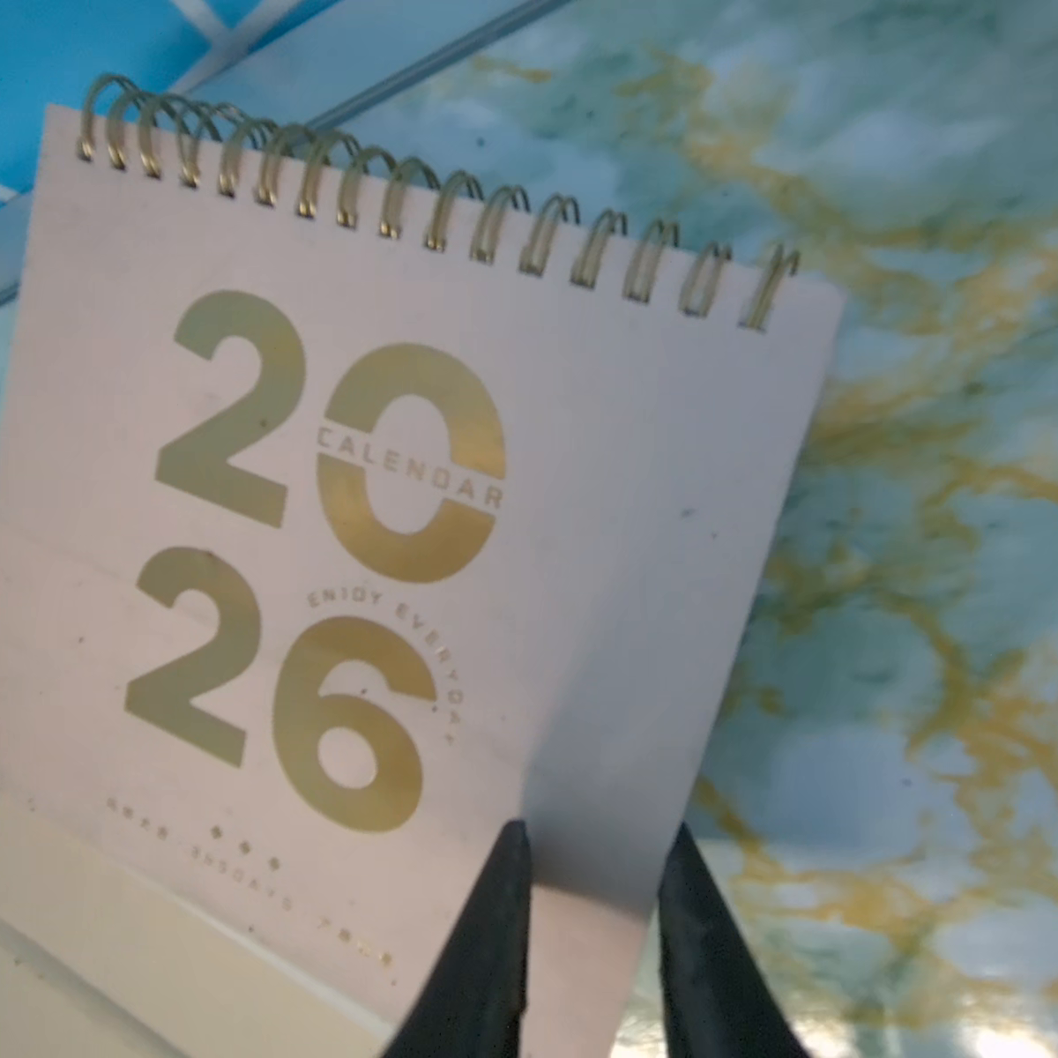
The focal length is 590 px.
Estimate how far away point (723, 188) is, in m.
0.096
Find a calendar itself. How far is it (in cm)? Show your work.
Pixel: (399, 438)
Edges: (254, 939), (456, 173)
Span in the image = √((456 − 254)² + (939 − 173)²) = 792 px
Real span ≈ 13.6 cm
Depth = focal length × real span / span in the image = 590 × 13.6 / 792 = 10.1 cm
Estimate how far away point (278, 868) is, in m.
0.112
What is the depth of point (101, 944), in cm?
13.2
